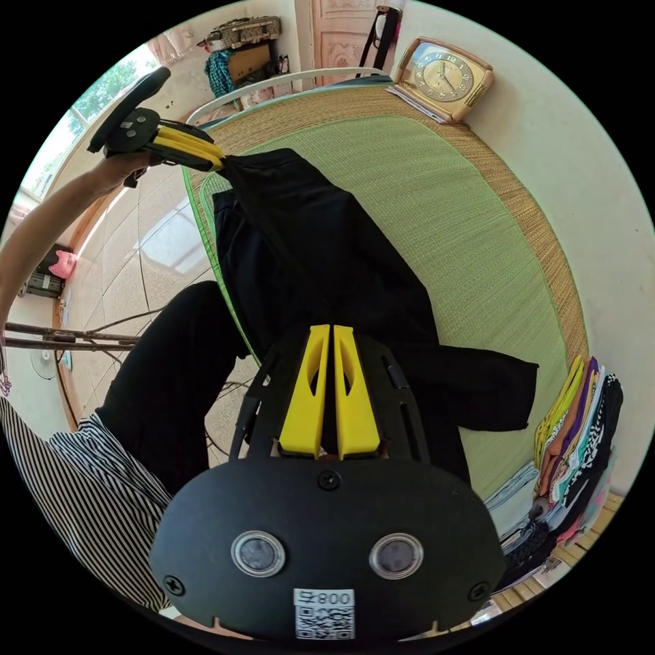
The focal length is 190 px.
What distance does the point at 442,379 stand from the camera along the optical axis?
0.885ft

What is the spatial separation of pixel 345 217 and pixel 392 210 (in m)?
0.099

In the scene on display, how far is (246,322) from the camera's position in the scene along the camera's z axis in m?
0.275

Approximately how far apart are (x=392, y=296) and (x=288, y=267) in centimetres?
16.7

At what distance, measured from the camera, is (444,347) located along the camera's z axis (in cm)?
28.0

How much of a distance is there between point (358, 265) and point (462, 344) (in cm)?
23.3

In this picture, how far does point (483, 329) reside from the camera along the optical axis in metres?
0.299

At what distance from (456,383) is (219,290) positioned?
1.410 feet

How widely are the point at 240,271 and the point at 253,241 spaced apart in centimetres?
5.4

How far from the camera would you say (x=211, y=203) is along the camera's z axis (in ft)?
0.956

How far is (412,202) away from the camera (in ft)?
1.009

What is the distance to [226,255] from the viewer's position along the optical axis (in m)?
0.278

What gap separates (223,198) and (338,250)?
255 mm

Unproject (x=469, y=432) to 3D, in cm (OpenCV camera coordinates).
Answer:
(27.7, 19.5, 29.1)

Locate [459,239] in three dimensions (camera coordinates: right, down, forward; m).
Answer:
(0.259, -0.190, 0.304)

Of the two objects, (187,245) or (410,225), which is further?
(187,245)

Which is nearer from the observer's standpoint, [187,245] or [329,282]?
[329,282]

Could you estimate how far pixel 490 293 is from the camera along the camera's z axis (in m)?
0.301

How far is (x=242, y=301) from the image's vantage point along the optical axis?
276 mm

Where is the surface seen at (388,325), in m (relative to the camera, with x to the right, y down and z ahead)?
(0.087, -0.012, 0.276)
